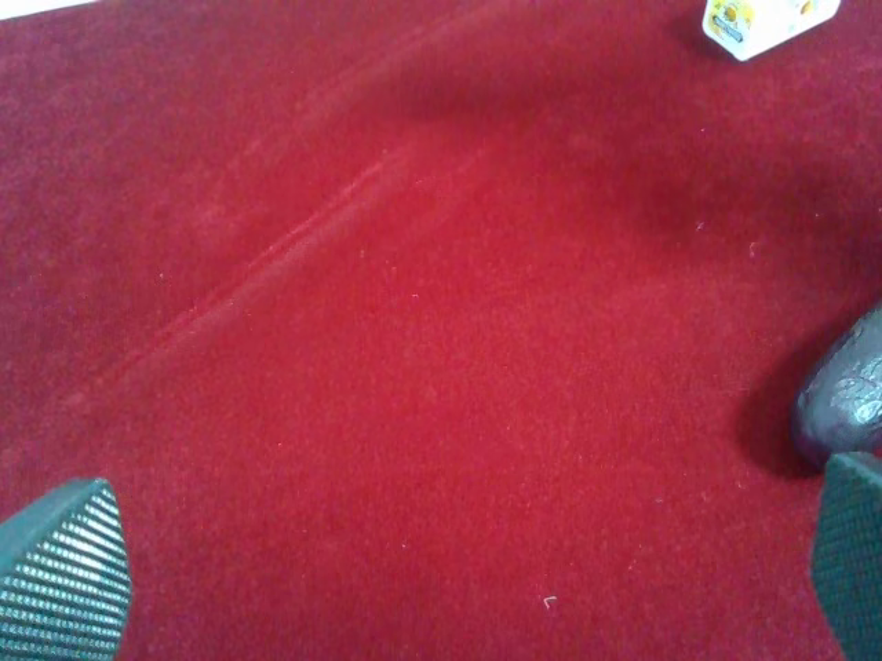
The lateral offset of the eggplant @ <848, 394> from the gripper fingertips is 169 mm to the right.
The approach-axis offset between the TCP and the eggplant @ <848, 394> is 217 mm.
